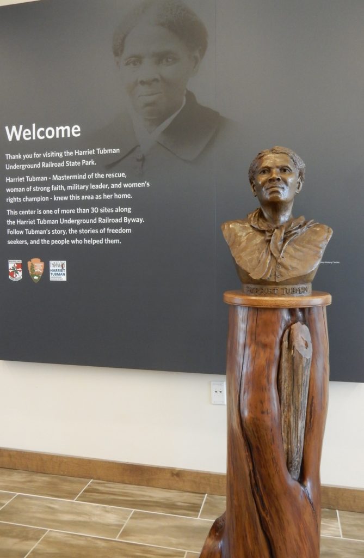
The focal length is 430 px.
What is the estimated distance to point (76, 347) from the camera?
2453 millimetres

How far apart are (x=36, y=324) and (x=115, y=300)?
1.72 feet

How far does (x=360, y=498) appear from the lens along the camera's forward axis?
2.17 m

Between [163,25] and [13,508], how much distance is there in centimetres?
261

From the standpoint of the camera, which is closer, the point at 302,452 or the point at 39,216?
the point at 302,452

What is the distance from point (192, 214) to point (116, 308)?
67 cm

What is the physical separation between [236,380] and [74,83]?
6.02 feet

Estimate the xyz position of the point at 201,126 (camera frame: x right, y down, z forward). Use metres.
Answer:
(0.10, -0.78, 2.19)

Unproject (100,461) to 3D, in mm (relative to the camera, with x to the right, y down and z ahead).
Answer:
(-474, 1065, 2504)

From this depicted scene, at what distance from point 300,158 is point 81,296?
1431mm

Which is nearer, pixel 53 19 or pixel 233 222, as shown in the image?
pixel 233 222

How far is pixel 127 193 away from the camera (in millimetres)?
2311

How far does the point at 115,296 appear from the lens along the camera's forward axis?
2.38m

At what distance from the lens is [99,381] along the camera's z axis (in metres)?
2.50

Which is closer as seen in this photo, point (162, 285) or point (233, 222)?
point (233, 222)

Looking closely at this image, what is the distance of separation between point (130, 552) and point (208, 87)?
2220mm

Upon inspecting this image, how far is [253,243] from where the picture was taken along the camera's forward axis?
1532mm

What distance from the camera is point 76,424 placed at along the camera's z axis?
2.56m

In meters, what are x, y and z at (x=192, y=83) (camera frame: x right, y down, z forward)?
(0.05, -0.99, 2.18)

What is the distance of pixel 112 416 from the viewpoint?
2.50 metres

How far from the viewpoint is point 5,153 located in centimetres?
251
